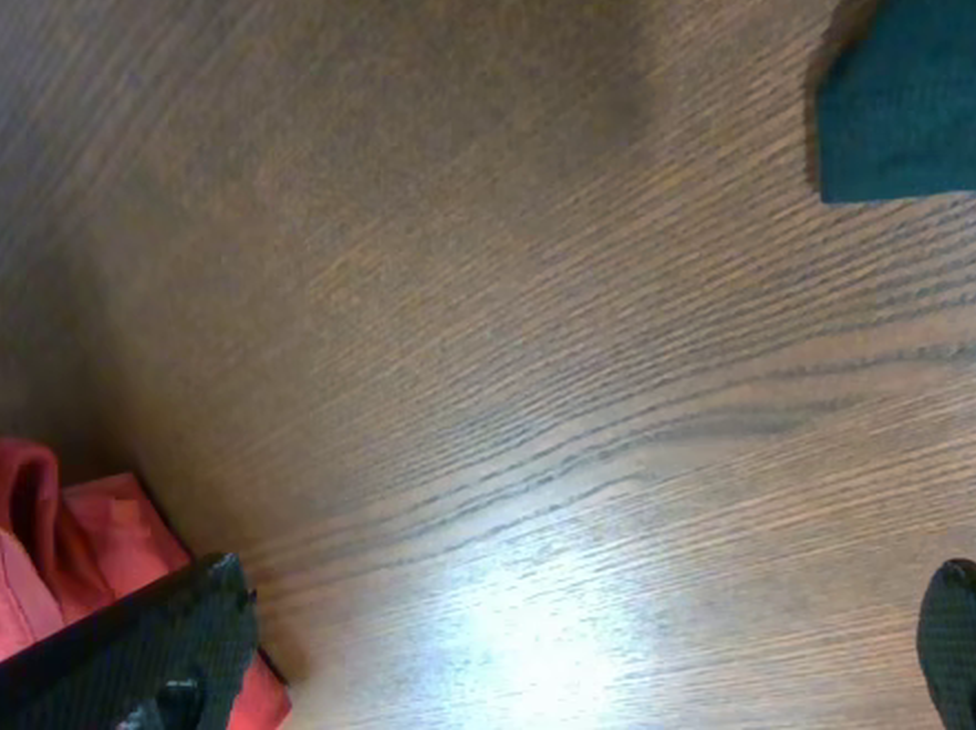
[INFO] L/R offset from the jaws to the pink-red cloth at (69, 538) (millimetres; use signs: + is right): -228
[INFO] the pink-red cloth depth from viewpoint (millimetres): 312
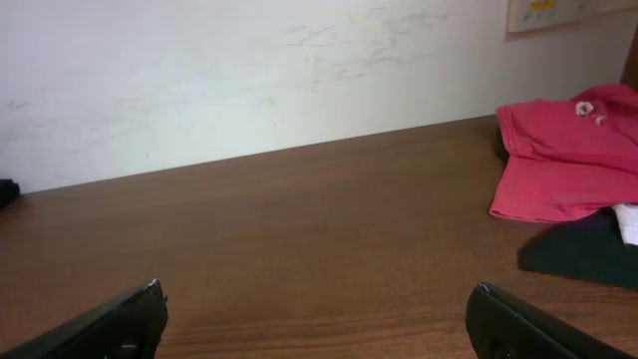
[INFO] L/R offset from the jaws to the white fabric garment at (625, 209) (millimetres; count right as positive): 297
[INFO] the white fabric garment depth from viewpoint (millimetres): 309
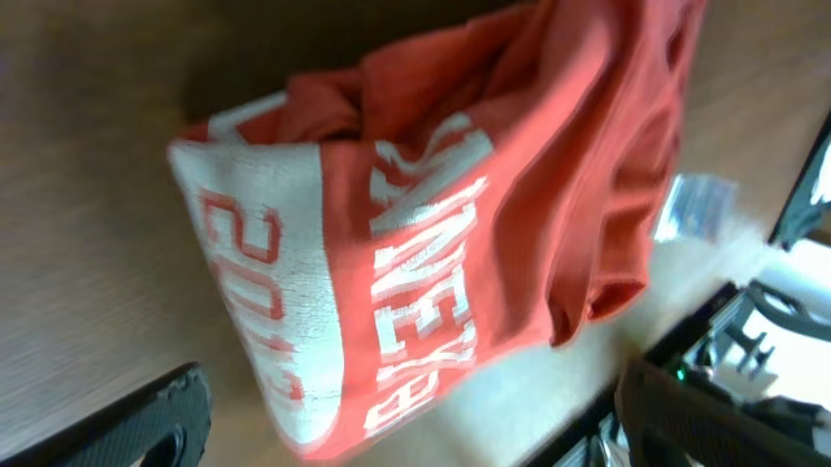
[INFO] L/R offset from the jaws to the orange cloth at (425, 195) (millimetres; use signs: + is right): 4
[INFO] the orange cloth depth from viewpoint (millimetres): 125
